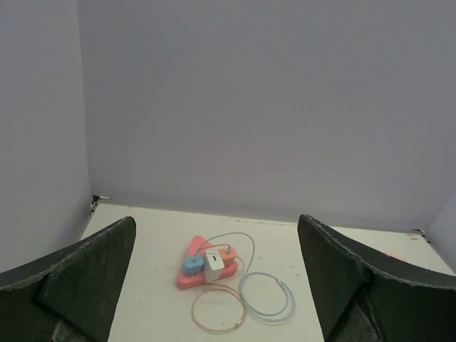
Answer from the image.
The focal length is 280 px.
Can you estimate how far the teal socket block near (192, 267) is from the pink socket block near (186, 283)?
~44 millimeters

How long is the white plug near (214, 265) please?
~67 millimeters

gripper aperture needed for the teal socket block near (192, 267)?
~46 millimeters

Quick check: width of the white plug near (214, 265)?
~45 millimeters

